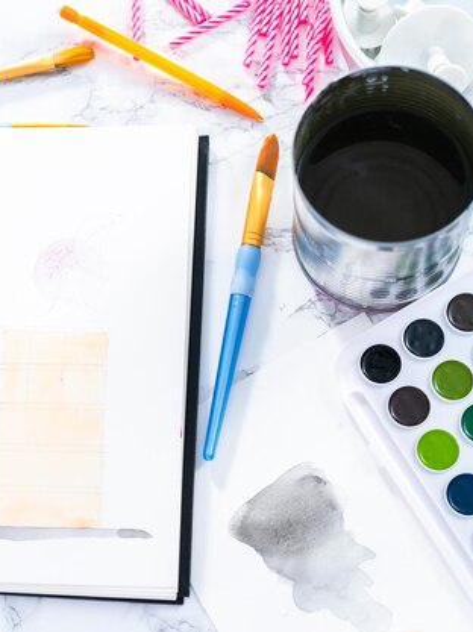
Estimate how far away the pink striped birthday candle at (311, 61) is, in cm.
74.9
